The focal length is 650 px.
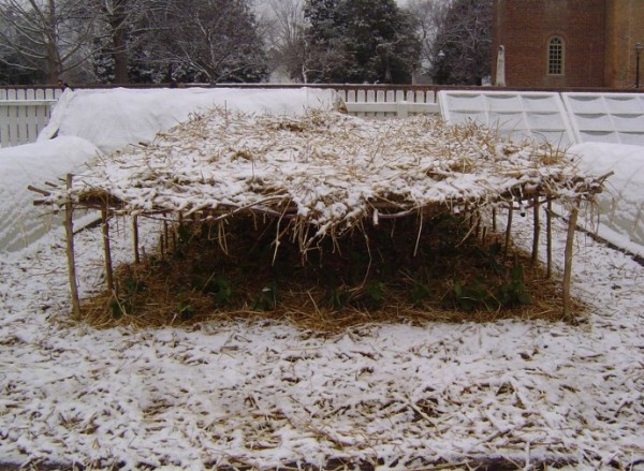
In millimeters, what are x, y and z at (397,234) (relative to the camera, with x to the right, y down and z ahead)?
(629, -9, 5441)

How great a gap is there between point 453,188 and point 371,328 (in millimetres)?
1009

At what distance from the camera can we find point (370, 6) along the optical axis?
31438 mm

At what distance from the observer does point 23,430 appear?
3029 mm

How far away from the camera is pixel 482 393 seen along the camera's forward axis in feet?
10.9

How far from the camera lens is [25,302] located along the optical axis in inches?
189

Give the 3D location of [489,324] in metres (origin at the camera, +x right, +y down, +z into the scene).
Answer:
(1.07, 0.56, 4.15)

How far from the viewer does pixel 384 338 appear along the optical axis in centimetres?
396

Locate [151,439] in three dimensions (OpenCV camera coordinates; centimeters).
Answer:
(-77, 92, 295)

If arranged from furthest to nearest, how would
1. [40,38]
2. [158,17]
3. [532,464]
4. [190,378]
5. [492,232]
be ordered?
[158,17], [40,38], [492,232], [190,378], [532,464]

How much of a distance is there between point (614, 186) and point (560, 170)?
8.00 ft

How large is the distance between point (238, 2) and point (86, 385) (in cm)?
2873

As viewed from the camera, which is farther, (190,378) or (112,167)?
(112,167)

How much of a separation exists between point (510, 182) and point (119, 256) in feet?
12.2

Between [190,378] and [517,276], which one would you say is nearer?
[190,378]

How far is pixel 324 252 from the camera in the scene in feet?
17.0

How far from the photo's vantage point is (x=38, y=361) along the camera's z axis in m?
3.78

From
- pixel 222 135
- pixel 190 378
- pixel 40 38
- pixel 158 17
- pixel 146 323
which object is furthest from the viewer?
pixel 158 17

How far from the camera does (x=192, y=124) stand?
21.5ft

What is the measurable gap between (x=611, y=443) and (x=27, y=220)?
5305mm

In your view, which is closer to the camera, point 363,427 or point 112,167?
point 363,427

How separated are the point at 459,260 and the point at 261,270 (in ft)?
5.21

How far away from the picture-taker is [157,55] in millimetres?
29656
